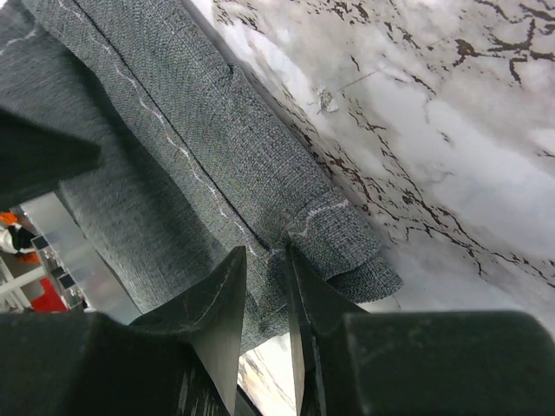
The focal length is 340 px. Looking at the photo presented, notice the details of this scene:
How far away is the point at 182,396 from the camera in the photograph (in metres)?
0.064

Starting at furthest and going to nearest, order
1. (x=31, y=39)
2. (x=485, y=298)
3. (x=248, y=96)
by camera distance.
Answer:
(x=31, y=39)
(x=248, y=96)
(x=485, y=298)

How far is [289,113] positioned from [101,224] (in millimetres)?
113

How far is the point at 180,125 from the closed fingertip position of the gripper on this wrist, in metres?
0.071

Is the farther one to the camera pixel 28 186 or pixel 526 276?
pixel 28 186

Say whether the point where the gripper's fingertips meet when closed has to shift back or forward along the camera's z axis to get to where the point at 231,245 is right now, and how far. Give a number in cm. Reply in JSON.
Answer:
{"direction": "forward", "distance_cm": 2.2}

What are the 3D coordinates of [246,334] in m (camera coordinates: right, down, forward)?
(-0.017, 0.064, 0.174)

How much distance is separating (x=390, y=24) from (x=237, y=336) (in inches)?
4.23

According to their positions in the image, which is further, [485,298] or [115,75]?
[115,75]

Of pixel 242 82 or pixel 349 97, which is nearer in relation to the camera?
pixel 349 97

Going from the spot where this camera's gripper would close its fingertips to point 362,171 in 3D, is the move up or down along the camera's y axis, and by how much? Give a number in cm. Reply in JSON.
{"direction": "up", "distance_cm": 3.3}

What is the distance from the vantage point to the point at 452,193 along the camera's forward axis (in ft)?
0.318

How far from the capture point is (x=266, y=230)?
0.487 ft

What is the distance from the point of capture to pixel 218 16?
12.6 centimetres

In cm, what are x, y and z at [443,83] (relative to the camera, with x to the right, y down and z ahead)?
(4.1, -3.2, 8.5)

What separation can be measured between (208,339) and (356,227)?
63 millimetres

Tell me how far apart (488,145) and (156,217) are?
6.05 inches

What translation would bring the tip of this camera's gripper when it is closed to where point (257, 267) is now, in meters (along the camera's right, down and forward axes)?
(-0.004, 0.008, 0.012)

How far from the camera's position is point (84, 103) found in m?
0.190

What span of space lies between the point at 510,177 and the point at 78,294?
94.6 centimetres

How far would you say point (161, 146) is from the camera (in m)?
0.174

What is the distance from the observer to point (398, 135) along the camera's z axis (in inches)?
3.93

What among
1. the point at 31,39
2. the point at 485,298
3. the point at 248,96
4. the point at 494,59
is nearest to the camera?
the point at 494,59

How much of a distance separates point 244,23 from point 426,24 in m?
0.064

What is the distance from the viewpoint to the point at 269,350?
23.0cm

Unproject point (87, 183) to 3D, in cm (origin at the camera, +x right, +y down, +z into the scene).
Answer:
(-9.8, -1.3, 17.2)

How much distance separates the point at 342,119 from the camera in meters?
0.110
